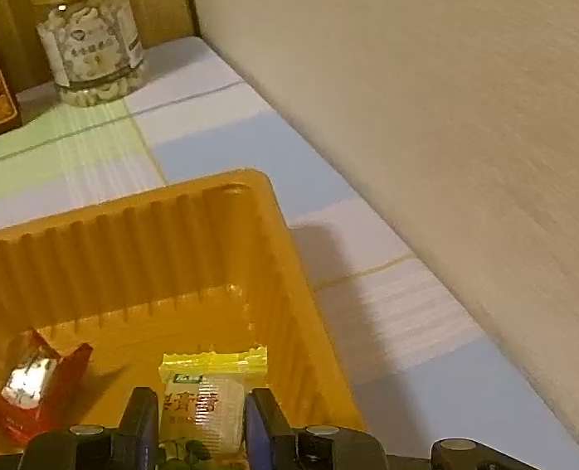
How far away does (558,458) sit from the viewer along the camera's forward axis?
0.886ft

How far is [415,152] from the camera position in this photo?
1.165ft

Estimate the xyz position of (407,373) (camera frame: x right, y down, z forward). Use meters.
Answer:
(0.064, 0.072, 0.321)

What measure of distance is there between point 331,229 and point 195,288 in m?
0.101

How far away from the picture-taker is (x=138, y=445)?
97mm

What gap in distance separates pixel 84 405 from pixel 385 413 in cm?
16.0

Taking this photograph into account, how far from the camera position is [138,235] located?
35.7 cm

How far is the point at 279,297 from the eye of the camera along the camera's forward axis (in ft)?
0.975

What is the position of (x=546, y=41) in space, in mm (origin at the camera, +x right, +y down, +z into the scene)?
(103, -75, 222)

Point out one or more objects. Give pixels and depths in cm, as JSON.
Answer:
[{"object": "yellow-green snack", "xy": [206, 402], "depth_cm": 13.7}, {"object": "wall", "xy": [575, 94], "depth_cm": 21.9}, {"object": "orange tray", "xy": [119, 211], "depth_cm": 34.8}]

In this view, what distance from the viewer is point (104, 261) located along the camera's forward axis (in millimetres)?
357

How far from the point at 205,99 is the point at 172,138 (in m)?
0.068

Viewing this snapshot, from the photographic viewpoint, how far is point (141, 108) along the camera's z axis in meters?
0.579

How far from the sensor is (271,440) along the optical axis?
4.08 inches

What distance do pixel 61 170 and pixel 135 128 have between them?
0.258 ft

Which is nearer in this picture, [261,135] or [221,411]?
[221,411]

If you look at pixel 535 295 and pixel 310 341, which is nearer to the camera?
pixel 310 341
